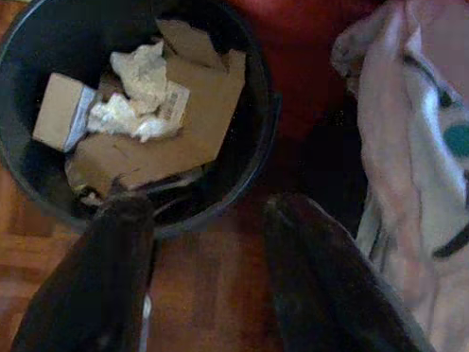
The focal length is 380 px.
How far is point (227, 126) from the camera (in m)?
0.45
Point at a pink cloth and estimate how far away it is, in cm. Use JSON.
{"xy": [419, 177], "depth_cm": 30.8}
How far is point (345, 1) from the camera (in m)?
0.36
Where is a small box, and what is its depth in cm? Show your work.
Location: (61, 112)
Endpoints: (54, 147), (75, 80)
Apparent span = sqrt((75 - 54)^2 + (147 - 80)^2) = 70 px
Actual span: about 8.2 cm
Distance = focal length * actual span / apparent span = 380 * 8.2 / 70 = 44.5 cm
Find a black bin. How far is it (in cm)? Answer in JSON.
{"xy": [23, 162], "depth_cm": 39.3}
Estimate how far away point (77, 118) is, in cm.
45.6
